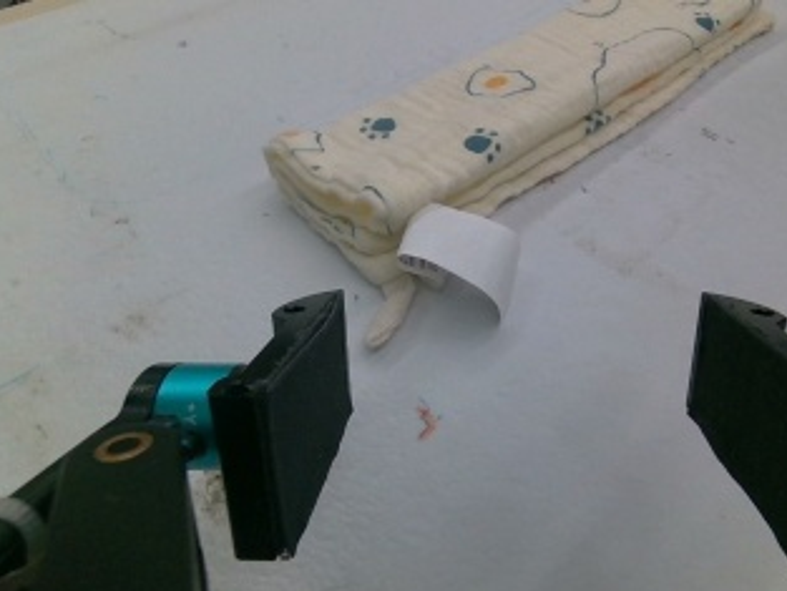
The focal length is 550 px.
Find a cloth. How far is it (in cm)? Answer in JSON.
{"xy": [496, 124], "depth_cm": 21.2}
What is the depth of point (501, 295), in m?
0.18
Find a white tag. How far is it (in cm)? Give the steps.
Position in the image: (458, 245)
Opposite edges: (409, 228), (514, 276)
Size in the image = √((514 − 409)² + (276 − 228)²) = 115 px
Actual size ≈ 3.9 cm
Depth = focal length × actual size / size in the image = 550 × 3.9 / 115 = 18.7 cm
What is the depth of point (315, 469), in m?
0.09
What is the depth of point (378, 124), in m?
0.22
